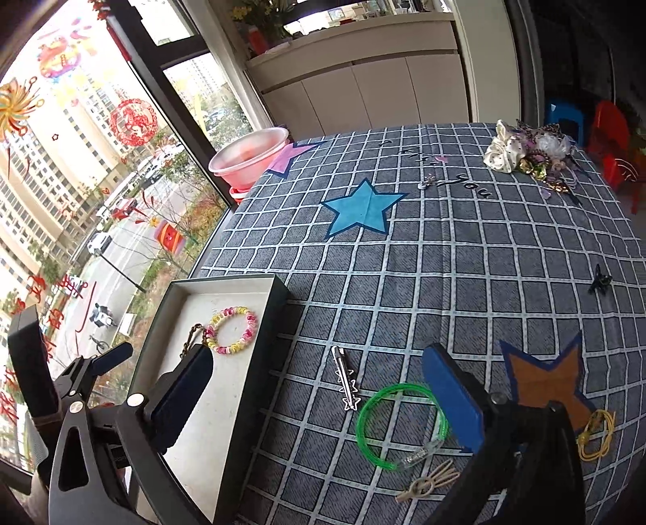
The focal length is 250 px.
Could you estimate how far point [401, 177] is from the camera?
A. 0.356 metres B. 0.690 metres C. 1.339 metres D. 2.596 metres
A.
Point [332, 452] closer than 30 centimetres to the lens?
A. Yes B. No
A.
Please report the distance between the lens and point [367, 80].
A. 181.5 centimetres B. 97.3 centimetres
B.
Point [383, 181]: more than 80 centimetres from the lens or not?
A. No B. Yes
A.
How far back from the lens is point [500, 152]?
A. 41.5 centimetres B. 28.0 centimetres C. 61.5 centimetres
B.
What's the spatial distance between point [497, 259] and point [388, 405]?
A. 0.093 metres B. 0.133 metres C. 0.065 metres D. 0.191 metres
D.
